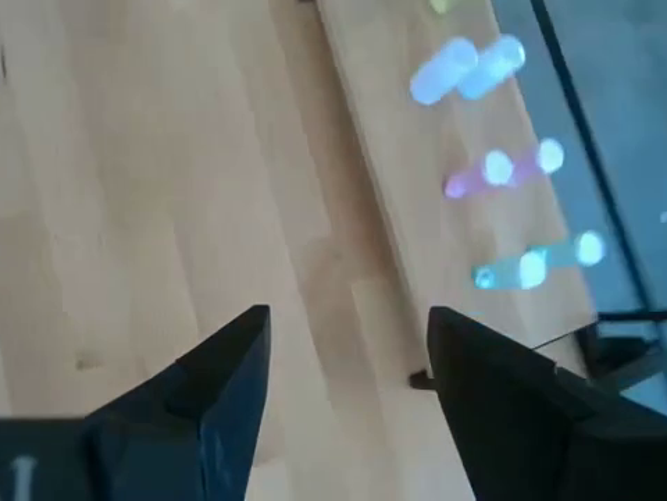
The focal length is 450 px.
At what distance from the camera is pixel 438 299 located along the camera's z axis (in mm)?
403

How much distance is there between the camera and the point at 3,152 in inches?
13.27

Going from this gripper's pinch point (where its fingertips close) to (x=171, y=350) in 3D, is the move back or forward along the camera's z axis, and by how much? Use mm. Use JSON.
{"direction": "forward", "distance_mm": 249}

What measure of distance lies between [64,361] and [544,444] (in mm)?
360

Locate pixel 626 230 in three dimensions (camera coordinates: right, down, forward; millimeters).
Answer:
(1163, -81, 1846)

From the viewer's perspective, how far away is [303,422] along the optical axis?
0.389 metres

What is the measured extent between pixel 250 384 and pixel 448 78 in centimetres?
37.6

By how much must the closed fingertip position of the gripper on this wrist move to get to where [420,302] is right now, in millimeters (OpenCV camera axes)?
(71, 28, 287)

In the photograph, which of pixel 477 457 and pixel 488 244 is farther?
pixel 488 244

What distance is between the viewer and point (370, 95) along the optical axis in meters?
0.418

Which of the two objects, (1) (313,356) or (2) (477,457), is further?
(1) (313,356)

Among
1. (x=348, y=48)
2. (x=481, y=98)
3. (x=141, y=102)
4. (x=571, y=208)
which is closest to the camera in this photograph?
(x=141, y=102)

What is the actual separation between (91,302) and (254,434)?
313 mm

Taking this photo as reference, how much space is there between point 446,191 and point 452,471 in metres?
0.264

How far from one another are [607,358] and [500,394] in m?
0.510

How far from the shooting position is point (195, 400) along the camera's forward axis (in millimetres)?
60

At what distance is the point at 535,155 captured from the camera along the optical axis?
0.398 metres

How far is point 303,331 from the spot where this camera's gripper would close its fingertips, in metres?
0.299

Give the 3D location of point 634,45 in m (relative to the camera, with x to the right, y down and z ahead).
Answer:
(1.382, -0.945, 2.122)

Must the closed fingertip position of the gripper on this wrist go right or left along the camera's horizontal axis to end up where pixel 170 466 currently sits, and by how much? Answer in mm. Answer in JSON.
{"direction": "left", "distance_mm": 21}

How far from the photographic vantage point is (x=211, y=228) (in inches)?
15.27

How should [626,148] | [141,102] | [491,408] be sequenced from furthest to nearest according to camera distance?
1. [626,148]
2. [141,102]
3. [491,408]

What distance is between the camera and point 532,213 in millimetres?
458

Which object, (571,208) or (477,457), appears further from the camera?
(571,208)

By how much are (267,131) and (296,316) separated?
0.176 meters

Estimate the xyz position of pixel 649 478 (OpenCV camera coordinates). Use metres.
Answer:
(0.031, 0.023, 0.046)

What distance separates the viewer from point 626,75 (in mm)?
2049
